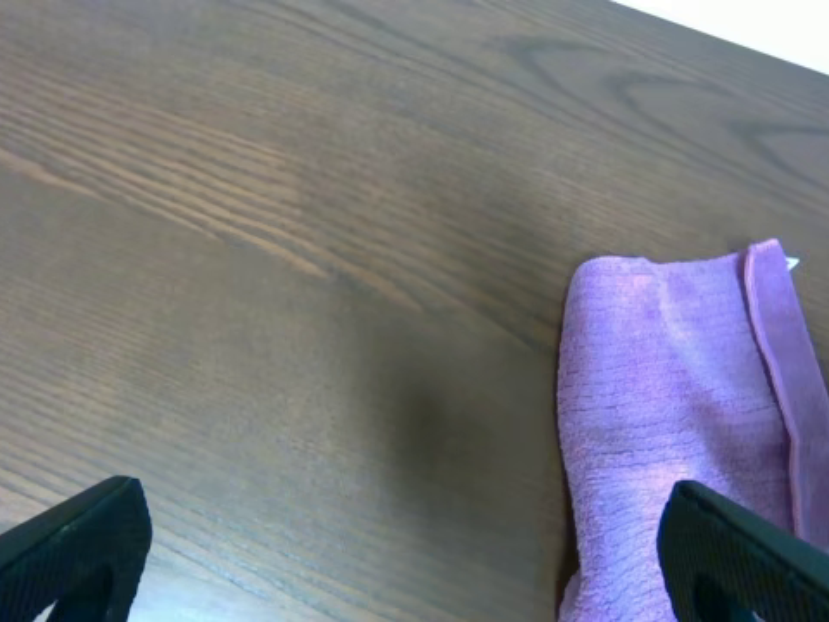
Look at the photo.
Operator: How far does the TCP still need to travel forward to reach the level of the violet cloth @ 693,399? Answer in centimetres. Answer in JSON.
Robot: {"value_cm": 22.2}
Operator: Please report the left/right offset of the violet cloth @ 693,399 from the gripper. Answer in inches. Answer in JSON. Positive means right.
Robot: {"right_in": 7.3}
